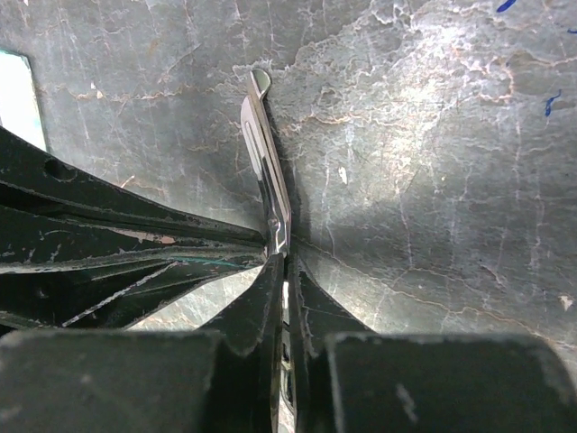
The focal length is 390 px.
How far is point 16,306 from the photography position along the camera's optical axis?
0.407ft

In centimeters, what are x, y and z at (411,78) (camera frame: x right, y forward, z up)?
(3.4, 10.8, 3.8)

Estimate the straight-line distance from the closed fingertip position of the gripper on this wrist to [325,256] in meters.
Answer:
0.02

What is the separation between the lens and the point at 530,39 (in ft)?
0.29

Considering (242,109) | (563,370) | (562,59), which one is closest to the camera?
(563,370)

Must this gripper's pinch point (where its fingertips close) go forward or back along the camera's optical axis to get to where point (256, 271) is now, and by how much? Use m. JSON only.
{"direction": "forward", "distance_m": 0.031}

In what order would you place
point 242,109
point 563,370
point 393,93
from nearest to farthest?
1. point 563,370
2. point 393,93
3. point 242,109

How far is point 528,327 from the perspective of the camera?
0.359 ft

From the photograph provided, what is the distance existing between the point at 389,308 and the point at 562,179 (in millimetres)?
68

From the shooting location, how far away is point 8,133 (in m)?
0.12

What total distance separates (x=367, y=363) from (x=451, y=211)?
9.1 cm

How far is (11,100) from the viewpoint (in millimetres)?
303

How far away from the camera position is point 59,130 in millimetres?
270

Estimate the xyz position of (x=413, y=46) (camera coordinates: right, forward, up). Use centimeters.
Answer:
(3.4, 10.6, 4.6)

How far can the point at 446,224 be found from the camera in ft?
0.38

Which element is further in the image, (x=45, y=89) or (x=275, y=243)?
(x=45, y=89)

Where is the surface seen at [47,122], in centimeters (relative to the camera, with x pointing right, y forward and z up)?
(-17.3, 27.9, 6.8)

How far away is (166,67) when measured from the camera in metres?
0.17

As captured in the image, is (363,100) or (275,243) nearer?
(363,100)

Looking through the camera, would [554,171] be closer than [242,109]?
Yes

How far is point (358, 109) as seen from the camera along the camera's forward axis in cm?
12.2

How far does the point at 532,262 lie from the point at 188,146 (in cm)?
14.4

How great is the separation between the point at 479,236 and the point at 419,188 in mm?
22

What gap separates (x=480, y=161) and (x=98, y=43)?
19.7 cm

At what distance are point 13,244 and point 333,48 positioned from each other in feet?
0.36

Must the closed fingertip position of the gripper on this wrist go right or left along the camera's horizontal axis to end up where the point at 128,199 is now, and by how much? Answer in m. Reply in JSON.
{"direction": "left", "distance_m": 0.055}

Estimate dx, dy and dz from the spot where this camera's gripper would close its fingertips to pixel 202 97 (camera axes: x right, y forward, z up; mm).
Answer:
(-35, 16, 68)
